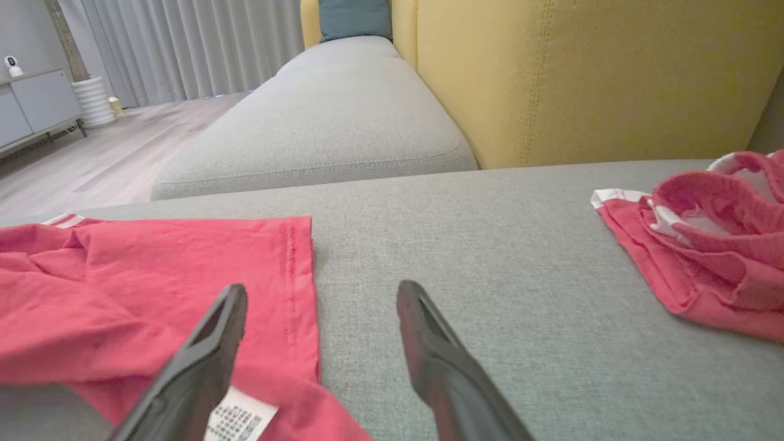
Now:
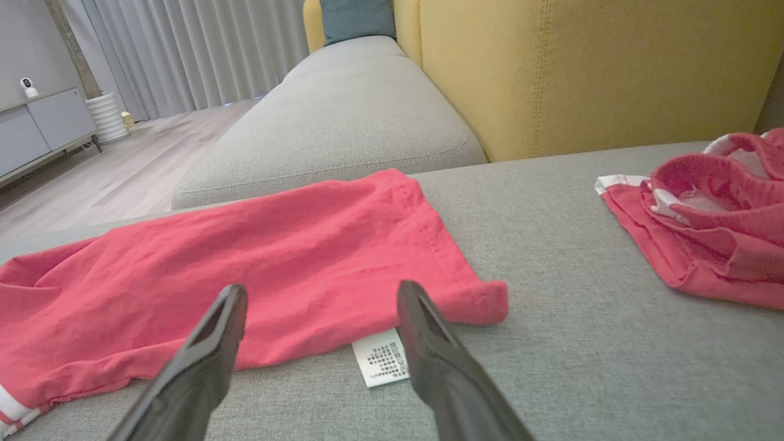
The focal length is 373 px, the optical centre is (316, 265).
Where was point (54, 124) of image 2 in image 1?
[37, 105]
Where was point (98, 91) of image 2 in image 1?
[86, 74]
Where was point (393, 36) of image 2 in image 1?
[389, 37]
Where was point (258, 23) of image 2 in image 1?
[254, 15]
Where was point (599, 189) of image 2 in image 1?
[596, 203]
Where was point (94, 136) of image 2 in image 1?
[79, 120]
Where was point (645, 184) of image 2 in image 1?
[644, 201]
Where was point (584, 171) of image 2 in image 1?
[579, 183]
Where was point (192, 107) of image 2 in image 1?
[183, 97]
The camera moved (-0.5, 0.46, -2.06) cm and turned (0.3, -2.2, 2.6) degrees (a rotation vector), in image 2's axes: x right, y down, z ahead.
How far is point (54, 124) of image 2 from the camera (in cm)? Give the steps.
Match in image 1: (37, 105)
Lens distortion: small
Without the rotation = (37, 105) rotated by (-0.3, 2.2, -2.6) degrees = (53, 124)
Parallax in x = 53 - 54 = -1 px, too small to triangulate
Depth ~ 252.6 cm
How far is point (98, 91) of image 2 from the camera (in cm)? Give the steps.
Match in image 1: (86, 74)
Lens distortion: small
Without the rotation = (86, 74) rotated by (-0.3, 2.2, -2.6) degrees = (98, 91)
Parallax in x = 98 - 98 = 0 px, too small to triangulate
Depth ~ 315.4 cm
